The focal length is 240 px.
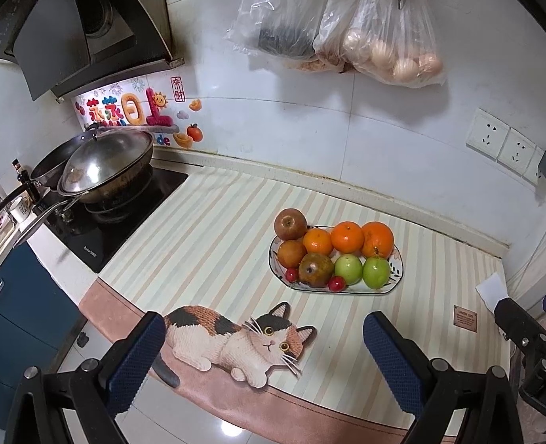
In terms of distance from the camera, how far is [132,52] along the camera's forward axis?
43.0 centimetres

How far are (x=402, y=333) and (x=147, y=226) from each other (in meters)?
0.639

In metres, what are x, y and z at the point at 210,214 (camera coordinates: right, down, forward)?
(-0.157, -0.021, 0.597)

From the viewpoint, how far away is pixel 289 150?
609 millimetres

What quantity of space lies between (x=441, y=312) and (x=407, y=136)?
0.377 m

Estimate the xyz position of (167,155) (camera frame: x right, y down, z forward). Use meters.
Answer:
(-0.371, -0.241, 0.788)

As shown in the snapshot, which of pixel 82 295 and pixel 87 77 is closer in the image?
pixel 82 295

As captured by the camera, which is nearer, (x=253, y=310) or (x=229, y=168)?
(x=253, y=310)

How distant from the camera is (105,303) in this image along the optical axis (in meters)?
0.417

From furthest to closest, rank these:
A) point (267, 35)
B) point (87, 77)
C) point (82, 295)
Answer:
point (87, 77) → point (82, 295) → point (267, 35)

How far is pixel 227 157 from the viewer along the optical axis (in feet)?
2.324

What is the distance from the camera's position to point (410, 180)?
0.510m

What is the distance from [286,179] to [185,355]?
0.500m

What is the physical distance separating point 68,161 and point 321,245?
2.291 feet

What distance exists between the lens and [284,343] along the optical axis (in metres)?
0.376

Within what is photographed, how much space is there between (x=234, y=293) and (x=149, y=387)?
3.200ft

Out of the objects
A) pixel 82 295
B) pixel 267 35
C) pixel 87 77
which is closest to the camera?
pixel 267 35

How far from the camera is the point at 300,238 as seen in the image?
476 mm

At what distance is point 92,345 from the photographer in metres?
1.003

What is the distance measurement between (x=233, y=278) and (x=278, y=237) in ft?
0.410

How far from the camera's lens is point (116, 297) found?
430 millimetres

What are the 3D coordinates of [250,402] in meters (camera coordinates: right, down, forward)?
(-0.033, 0.281, 0.303)

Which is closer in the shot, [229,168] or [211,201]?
[211,201]
